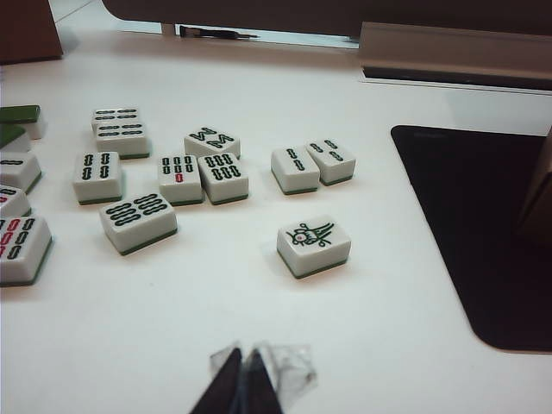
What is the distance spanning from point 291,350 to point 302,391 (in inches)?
0.94

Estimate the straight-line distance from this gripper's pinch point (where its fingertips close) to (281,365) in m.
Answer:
0.135

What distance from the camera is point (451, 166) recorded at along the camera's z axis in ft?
1.298

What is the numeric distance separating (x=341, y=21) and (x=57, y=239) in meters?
0.561

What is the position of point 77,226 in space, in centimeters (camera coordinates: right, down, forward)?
(-15.4, 1.4, 29.5)

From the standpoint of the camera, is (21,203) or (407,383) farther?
(21,203)

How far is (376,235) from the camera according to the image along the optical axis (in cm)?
31.0

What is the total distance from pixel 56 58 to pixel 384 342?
0.584m

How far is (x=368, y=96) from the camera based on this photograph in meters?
0.531

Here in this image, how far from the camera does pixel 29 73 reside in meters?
0.515

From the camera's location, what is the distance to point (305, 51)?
0.666 m

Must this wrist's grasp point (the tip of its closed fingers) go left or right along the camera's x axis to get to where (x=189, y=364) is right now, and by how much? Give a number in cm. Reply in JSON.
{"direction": "left", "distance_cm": 4.3}

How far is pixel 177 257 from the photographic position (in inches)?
10.90

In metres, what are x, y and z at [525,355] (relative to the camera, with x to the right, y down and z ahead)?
(0.145, 0.088, 0.235)

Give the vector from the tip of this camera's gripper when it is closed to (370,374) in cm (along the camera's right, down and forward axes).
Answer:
(5.8, 5.5, 12.4)

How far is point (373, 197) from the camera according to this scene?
350 mm

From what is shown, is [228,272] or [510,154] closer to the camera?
[228,272]

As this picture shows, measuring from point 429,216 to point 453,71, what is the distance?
418mm

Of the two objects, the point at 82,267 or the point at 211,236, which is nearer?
the point at 82,267

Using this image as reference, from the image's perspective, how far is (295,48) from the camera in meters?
0.671

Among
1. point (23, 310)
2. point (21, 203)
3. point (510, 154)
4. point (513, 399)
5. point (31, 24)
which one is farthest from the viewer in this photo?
point (31, 24)

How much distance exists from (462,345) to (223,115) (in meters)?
0.343

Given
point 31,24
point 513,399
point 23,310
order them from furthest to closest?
point 31,24 → point 23,310 → point 513,399

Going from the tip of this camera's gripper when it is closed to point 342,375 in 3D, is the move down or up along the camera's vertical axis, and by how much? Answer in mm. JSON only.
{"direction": "down", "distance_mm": 55}

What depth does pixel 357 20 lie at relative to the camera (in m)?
0.651

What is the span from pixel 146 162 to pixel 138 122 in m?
0.046

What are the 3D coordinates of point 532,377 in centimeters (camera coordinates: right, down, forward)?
(14.2, 9.7, 22.4)
